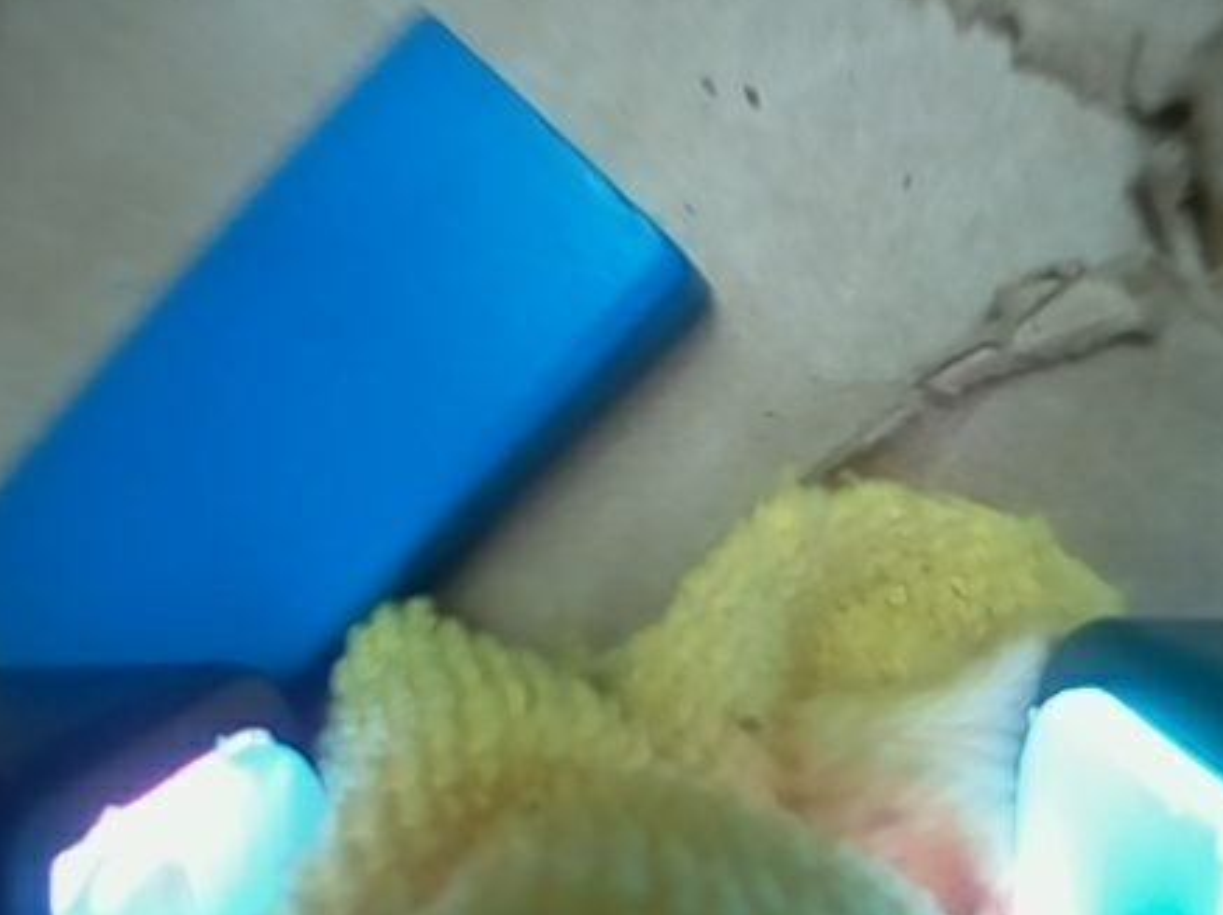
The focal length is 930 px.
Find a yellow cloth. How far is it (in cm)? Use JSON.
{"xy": [793, 762], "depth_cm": 6.9}
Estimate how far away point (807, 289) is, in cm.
7.5
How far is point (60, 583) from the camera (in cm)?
7.1
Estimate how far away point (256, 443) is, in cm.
6.9
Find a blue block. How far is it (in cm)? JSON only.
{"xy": [426, 300], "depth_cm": 6.7}
